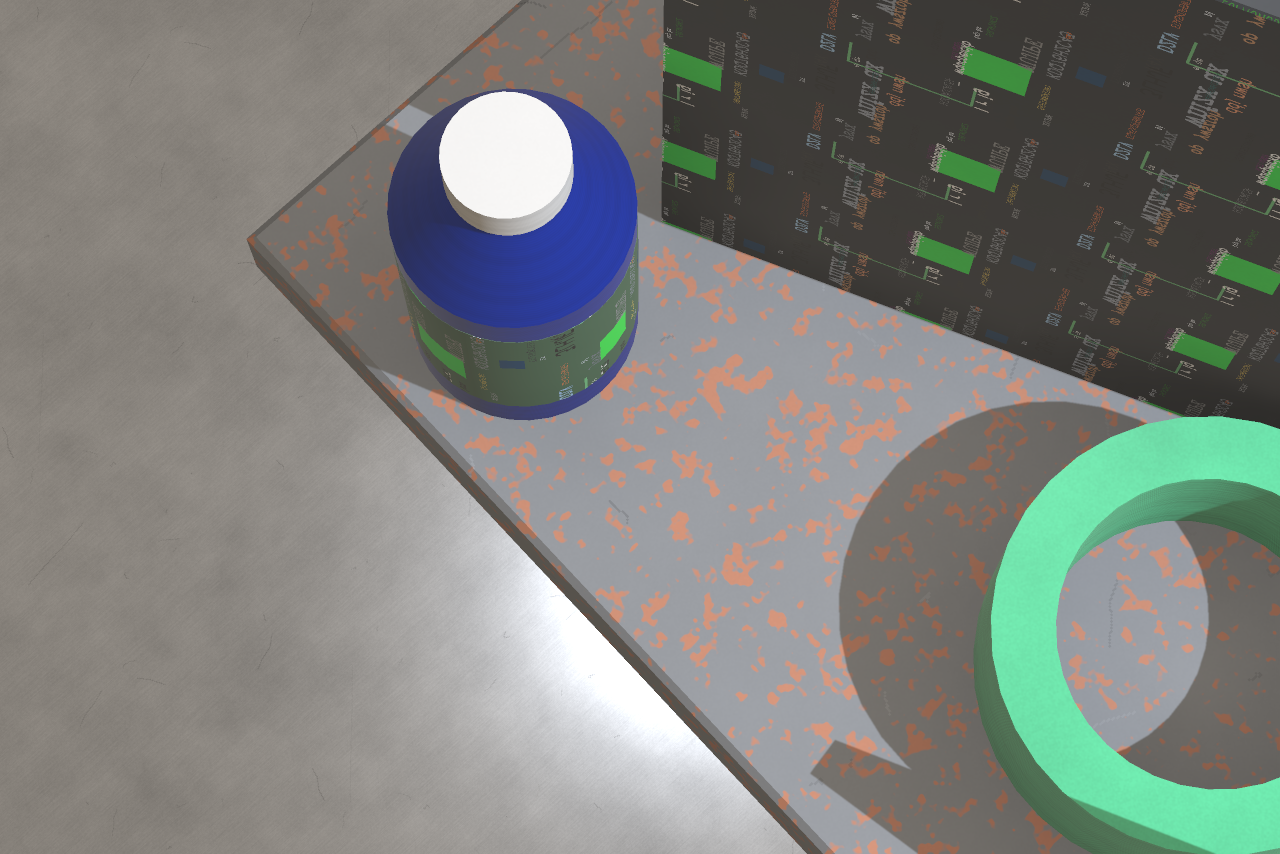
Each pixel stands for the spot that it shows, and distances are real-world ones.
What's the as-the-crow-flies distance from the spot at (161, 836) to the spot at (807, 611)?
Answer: That's roughly 27.8 in.
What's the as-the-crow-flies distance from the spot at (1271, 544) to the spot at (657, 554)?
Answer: That's roughly 6.2 in.
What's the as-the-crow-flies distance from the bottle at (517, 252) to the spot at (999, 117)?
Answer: That's roughly 4.8 in.
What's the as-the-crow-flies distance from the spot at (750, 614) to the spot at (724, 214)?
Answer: That's roughly 4.0 in.
